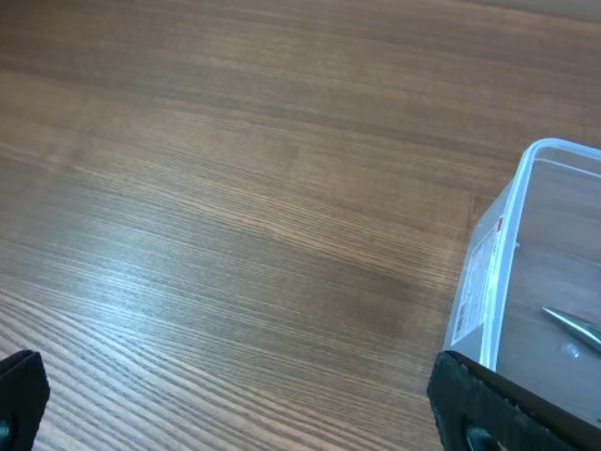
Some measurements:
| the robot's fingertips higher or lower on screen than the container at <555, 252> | lower |
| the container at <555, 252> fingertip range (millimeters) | 352 |
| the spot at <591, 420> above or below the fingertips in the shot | below |
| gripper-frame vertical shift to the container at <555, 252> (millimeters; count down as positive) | 93 |
